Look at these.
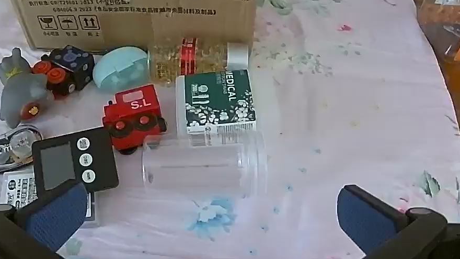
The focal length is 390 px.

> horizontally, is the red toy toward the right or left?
left
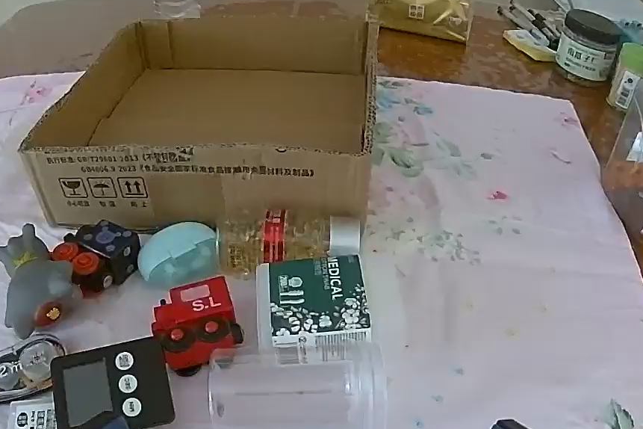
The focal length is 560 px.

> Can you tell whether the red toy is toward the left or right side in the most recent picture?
left
